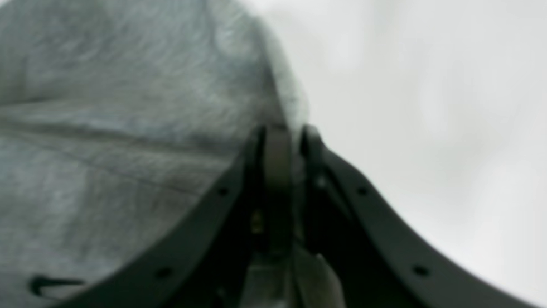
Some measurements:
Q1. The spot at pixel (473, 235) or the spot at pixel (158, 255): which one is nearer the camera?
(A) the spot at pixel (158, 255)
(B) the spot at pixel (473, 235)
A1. A

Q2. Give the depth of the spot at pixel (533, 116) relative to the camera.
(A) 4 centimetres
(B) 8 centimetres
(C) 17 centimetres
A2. C

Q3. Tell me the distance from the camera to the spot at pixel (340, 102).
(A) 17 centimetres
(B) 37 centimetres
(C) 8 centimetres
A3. A

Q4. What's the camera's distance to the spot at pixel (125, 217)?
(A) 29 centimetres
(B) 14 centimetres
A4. B

